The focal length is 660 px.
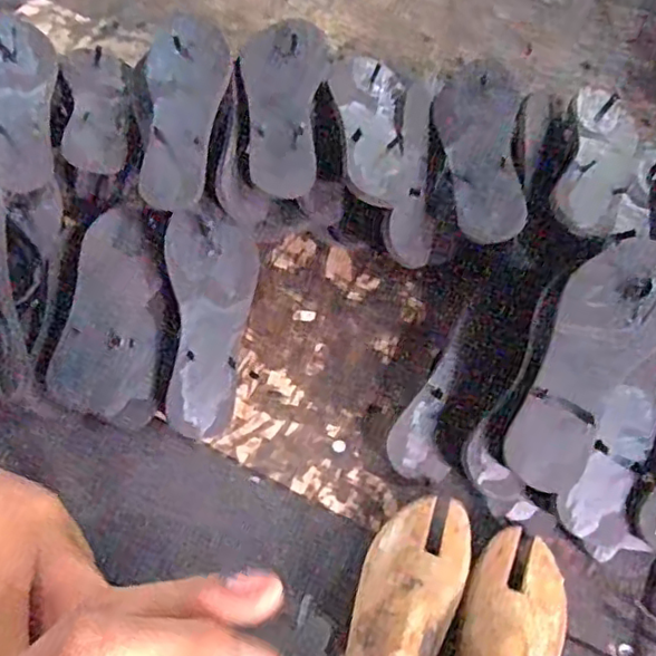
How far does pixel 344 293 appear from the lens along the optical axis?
73.0cm

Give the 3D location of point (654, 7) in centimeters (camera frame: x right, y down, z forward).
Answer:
(49.6, -48.8, 100.3)

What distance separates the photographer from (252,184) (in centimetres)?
66.5

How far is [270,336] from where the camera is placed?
704 millimetres

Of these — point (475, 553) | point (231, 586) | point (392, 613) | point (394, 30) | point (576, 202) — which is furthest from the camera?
point (394, 30)

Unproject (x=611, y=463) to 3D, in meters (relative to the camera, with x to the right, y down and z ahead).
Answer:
(0.235, 0.112, 0.546)

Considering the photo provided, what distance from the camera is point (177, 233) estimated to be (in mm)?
661

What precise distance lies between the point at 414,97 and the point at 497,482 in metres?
0.42

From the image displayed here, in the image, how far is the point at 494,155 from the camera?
0.67 metres

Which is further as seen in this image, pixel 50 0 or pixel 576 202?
pixel 50 0

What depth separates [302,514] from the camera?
60.6cm

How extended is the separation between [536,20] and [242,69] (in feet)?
1.73

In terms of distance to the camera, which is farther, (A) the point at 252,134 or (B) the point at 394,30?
(B) the point at 394,30

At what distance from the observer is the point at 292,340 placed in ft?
2.31

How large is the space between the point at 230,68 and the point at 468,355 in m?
0.39

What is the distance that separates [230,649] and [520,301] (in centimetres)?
48.4

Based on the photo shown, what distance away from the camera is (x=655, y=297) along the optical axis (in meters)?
0.56

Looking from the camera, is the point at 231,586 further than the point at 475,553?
No

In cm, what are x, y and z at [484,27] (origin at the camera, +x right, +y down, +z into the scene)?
(22.9, -44.0, 96.6)

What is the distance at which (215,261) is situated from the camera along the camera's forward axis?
648mm

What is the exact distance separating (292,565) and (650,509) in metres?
0.30

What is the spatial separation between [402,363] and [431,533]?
17.8 centimetres

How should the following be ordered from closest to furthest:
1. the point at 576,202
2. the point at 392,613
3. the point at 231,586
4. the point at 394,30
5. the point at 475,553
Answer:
the point at 231,586 → the point at 392,613 → the point at 475,553 → the point at 576,202 → the point at 394,30
